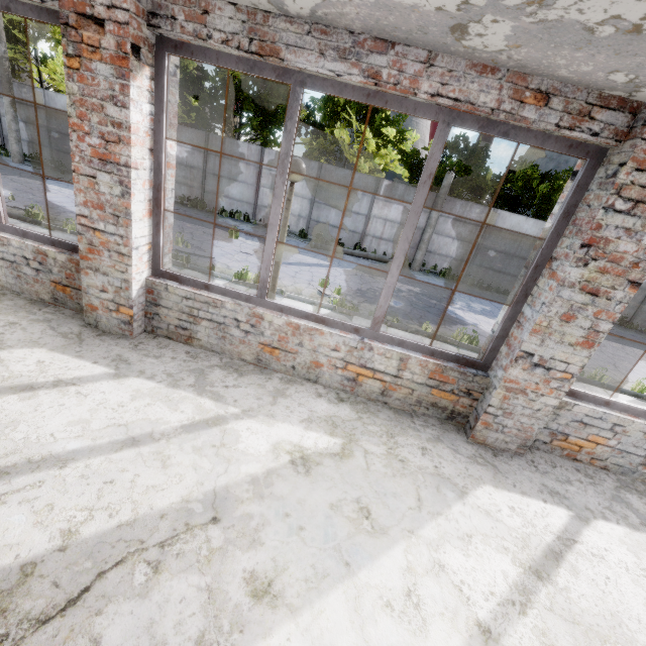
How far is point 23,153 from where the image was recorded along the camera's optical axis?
18406 mm

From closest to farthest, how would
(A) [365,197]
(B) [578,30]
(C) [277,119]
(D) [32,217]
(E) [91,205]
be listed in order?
1. (B) [578,30]
2. (E) [91,205]
3. (D) [32,217]
4. (A) [365,197]
5. (C) [277,119]

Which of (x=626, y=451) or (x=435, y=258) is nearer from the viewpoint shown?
(x=626, y=451)

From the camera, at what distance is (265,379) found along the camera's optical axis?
3635mm

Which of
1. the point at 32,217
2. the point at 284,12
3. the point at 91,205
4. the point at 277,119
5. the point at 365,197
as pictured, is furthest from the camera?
the point at 277,119

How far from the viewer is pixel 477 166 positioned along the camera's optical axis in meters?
18.9

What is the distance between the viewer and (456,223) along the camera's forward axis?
53.5ft

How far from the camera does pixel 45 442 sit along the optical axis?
92.6 inches

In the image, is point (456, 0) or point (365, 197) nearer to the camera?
point (456, 0)

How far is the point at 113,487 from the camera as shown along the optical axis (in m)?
2.18

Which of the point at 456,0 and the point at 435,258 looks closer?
the point at 456,0

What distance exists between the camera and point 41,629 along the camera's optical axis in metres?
1.52

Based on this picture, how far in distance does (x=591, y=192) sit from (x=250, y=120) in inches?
827

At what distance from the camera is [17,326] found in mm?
3428

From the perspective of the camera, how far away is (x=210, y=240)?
492 inches

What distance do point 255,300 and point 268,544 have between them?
7.56 ft

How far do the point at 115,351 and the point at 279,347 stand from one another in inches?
67.9

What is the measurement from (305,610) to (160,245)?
136 inches

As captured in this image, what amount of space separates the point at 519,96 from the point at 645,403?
32.9 ft

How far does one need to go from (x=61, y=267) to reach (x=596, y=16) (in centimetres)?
494

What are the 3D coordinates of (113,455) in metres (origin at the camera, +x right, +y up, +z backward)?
(-1.55, -0.98, -2.38)

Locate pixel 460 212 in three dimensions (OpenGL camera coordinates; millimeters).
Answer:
(6865, 5507, -16094)

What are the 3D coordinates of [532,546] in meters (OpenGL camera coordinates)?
(1.65, -1.76, -2.54)
